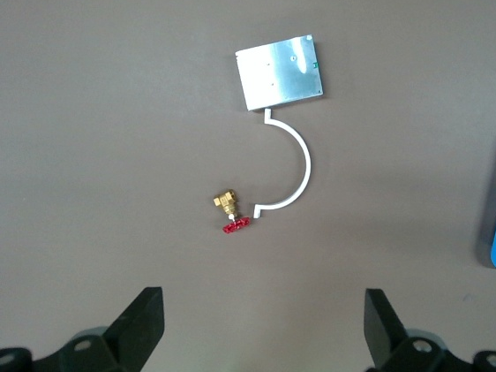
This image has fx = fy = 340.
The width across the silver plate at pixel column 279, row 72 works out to 5.0 in.
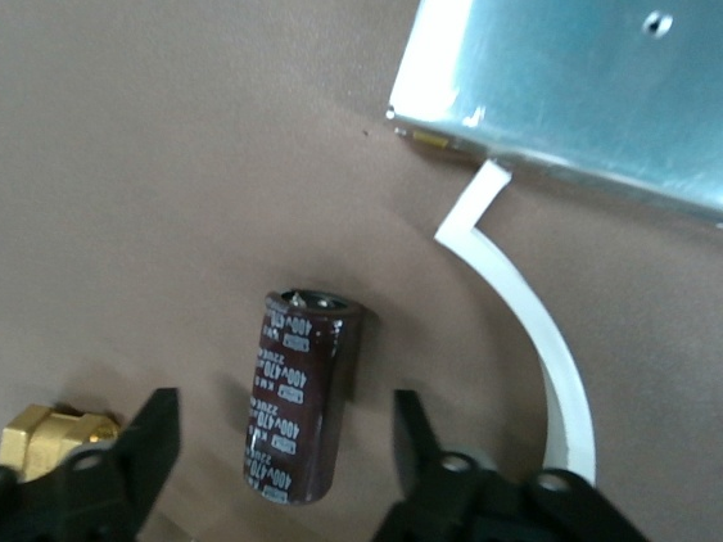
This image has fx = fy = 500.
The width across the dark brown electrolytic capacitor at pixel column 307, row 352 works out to 1.2 in.
